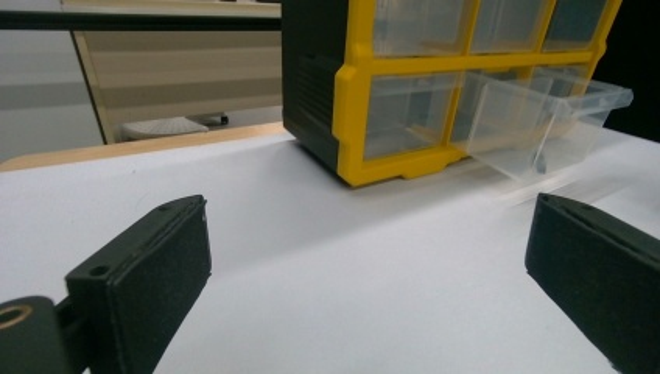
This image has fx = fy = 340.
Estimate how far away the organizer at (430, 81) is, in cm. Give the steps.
Actual span ≈ 34.2 cm
Edge pixels: (284, 92), (631, 92)
Span in pixels = 631 - 284 = 347 px
Depth = focal length * actual span / span in pixels = 340 * 34.2 / 347 = 33.5 cm
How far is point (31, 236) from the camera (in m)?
0.249
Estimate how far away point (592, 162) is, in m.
0.421
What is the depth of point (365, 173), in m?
0.319
